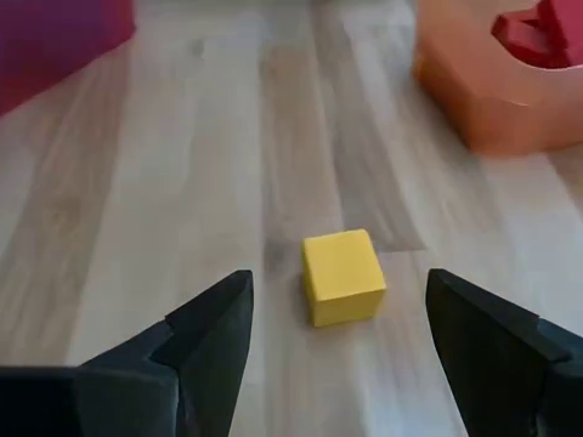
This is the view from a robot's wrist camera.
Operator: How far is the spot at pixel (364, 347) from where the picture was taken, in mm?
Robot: 174mm
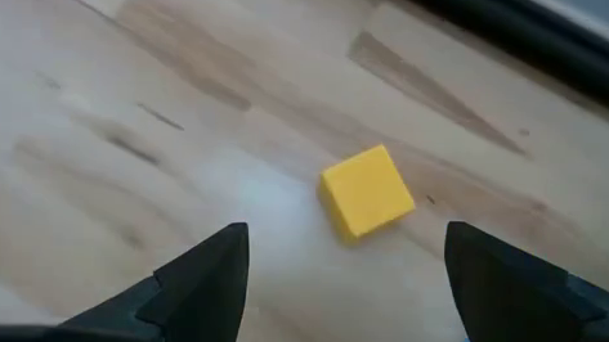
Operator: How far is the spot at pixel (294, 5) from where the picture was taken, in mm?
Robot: 226mm
